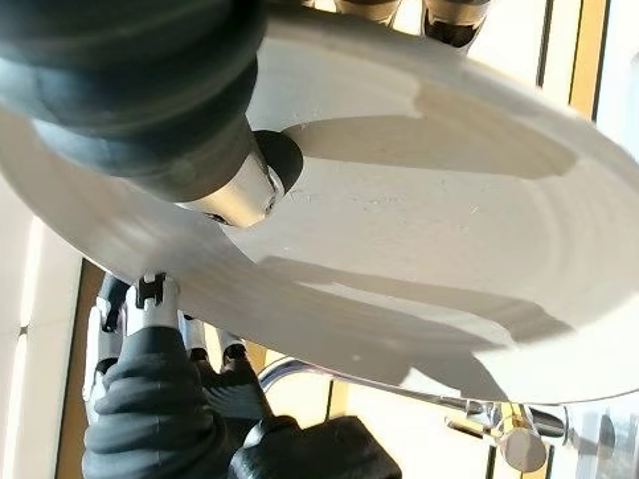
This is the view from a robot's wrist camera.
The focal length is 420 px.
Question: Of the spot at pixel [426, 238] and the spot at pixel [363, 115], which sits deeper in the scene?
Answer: spot at pixel [426, 238]

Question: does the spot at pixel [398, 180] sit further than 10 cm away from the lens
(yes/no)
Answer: yes

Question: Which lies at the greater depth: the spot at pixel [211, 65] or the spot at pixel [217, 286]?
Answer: spot at pixel [217, 286]

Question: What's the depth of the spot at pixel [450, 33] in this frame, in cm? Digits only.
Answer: 10.4

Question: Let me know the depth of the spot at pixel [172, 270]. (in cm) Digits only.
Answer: 21.1

